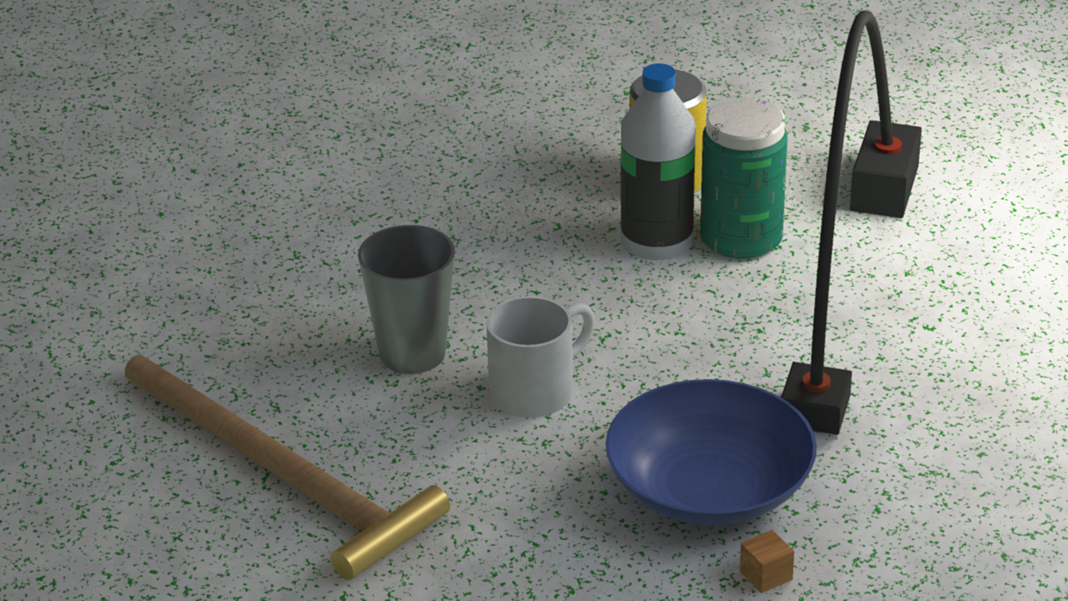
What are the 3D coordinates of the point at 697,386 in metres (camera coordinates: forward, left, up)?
(2.144, -0.140, -0.073)

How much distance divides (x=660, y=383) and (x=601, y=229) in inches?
9.61

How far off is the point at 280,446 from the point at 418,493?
5.28 inches

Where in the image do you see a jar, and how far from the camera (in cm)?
[743,178], 230.4 cm

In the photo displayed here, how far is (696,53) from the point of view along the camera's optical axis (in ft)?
8.77

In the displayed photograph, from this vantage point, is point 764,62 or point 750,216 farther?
point 764,62

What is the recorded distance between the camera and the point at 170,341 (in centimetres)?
227.8

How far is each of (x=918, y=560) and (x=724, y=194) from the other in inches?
17.74

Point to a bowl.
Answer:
[710,451]

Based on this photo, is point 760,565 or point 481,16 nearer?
point 760,565

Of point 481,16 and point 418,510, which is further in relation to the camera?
point 481,16

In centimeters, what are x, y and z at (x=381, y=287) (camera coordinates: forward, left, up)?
(217.0, 13.2, 1.1)

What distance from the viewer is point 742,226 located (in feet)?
7.67

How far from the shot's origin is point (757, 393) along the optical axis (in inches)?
83.98

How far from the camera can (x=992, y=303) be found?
2.30 m

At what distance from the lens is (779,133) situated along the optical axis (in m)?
2.30

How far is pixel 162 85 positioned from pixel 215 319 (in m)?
0.42

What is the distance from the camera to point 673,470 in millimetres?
2112

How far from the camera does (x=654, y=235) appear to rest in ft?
7.71
